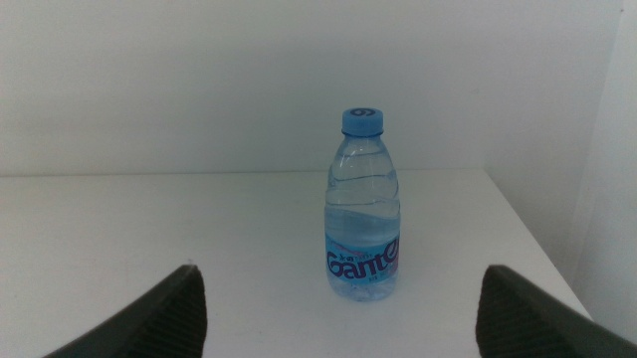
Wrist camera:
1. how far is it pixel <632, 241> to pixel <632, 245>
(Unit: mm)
5 mm
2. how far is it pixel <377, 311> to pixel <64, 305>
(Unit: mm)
274 mm
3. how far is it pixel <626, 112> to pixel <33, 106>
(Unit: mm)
769 mm
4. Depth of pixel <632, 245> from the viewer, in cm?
52.0 cm
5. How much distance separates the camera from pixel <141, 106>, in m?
0.625 m
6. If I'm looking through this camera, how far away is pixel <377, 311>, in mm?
382 mm
